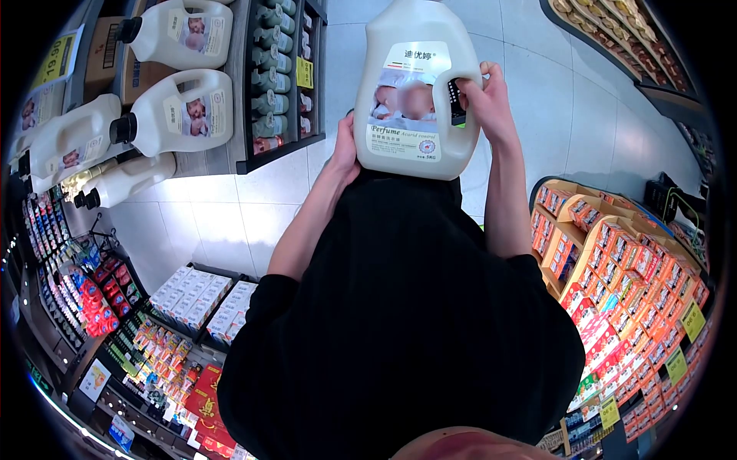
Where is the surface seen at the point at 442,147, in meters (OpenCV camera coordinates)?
(0.126, -0.134, 0.354)

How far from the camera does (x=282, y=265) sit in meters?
0.394

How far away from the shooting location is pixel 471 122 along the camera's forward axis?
0.341 meters

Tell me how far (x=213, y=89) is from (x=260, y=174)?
1175 millimetres

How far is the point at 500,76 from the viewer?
0.844 feet

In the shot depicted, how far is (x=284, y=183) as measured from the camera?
5.008 feet

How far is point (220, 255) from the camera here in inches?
76.59

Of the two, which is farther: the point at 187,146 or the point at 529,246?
the point at 187,146

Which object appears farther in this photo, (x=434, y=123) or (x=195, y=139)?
(x=195, y=139)

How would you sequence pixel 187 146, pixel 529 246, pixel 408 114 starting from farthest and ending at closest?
pixel 187 146 → pixel 529 246 → pixel 408 114

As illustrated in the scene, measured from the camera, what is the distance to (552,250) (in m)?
1.120

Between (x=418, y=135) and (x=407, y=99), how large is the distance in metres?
0.066

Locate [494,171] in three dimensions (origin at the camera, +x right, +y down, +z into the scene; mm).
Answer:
(217, -97, 344)

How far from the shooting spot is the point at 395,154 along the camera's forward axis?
0.384 m

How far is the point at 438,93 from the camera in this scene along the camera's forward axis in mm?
282

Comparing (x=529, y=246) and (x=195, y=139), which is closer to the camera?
(x=529, y=246)

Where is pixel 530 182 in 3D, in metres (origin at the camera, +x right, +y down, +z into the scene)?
(1.145, -0.325, 1.308)

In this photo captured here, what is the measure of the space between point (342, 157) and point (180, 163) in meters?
0.645

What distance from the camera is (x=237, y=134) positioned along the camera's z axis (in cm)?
55.3

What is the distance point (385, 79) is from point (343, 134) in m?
0.134

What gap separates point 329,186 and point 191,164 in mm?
563

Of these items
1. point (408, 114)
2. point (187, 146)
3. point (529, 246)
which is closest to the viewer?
point (408, 114)

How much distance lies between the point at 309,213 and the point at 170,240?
279.8 centimetres
